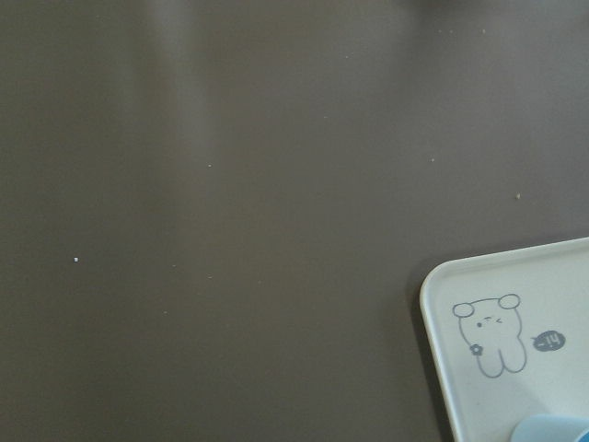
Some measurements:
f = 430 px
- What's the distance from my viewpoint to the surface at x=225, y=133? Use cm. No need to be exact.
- Roughly 39 centimetres
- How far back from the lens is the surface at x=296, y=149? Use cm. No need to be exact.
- Roughly 39 centimetres
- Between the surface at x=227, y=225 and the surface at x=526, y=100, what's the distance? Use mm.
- Roughly 310 millimetres
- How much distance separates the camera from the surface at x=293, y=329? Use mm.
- Roughly 353 millimetres
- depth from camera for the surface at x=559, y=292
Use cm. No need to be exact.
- Roughly 37 centimetres
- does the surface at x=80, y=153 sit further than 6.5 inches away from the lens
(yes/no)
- Yes
